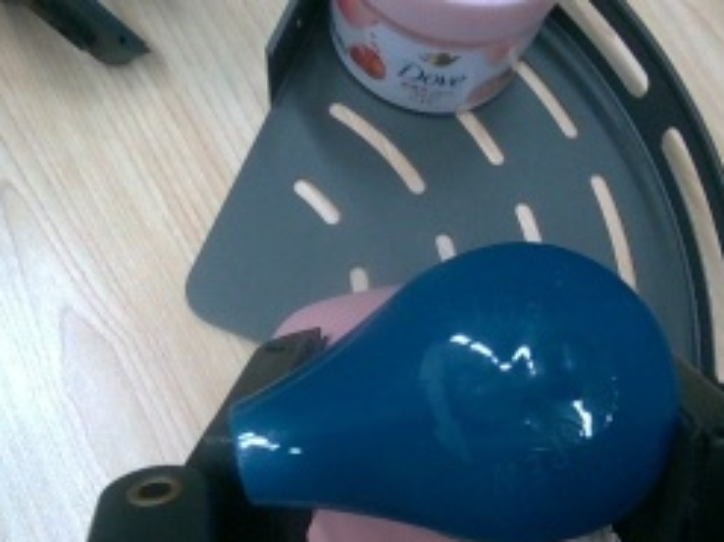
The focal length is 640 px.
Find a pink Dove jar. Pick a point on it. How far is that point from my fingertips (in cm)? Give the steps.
Where the fingertips would meet: at (444, 389), depth ≈ 11.2 cm
Pink Dove jar: at (434, 45), depth ≈ 24.0 cm
Ahead = object depth − fingertip depth = 24.0 − 11.2 = 12.8 cm
Right of the fingertips ≈ 0.6 cm
Down from the fingertips ≈ -12.2 cm
Total distance = √(ahead² + right² + down²) = √(12.8² + 0.6² + (-12.2)²) = 17.7 cm
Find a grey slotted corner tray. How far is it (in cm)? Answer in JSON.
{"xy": [404, 163], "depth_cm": 28.2}
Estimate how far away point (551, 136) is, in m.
0.293
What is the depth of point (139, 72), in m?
0.275
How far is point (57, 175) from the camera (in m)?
0.260
